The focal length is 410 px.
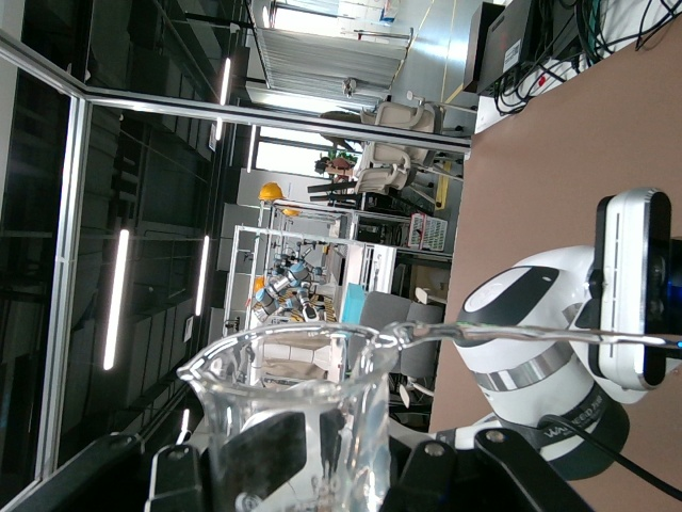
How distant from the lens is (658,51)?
0.575m

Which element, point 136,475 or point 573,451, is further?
point 573,451

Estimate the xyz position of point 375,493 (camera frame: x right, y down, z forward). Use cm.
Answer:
(0.7, 5.1, 8.9)

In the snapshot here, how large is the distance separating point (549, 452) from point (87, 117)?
130.5 centimetres

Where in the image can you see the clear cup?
[299, 412]

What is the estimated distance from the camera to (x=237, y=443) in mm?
96

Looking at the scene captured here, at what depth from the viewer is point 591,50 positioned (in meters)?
0.706

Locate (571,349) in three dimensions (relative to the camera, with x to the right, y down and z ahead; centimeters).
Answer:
(19.6, 7.9, 35.2)

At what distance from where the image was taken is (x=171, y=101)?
3.750 feet

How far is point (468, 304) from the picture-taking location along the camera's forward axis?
1.274 feet

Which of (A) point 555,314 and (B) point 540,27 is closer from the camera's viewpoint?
(A) point 555,314

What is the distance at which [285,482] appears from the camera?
9.4 cm

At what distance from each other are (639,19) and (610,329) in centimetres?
61.3

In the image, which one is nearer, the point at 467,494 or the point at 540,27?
the point at 467,494

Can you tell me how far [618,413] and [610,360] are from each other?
16.7cm

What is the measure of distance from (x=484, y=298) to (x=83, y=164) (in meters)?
1.194

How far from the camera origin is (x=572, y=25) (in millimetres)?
747

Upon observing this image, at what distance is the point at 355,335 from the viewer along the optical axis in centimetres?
13.4
